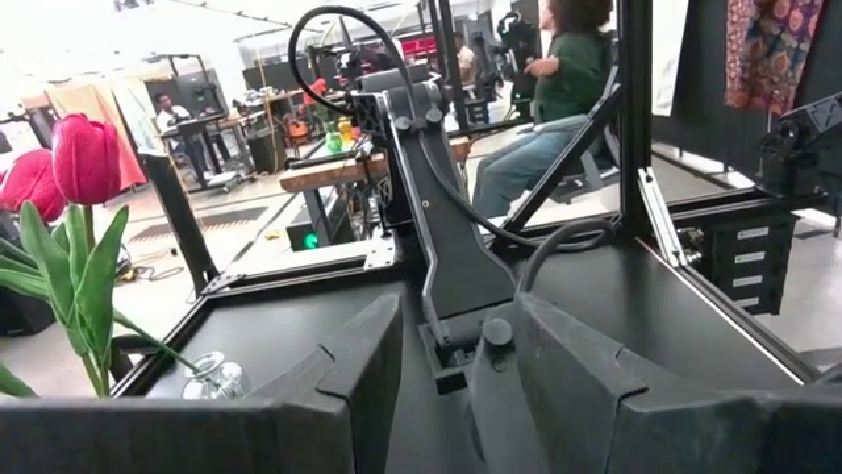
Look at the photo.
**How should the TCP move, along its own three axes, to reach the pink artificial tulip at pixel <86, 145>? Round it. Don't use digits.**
left: eighteen centimetres; up: three centimetres; forward: twelve centimetres

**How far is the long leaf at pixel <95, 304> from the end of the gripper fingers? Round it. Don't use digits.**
twenty-four centimetres

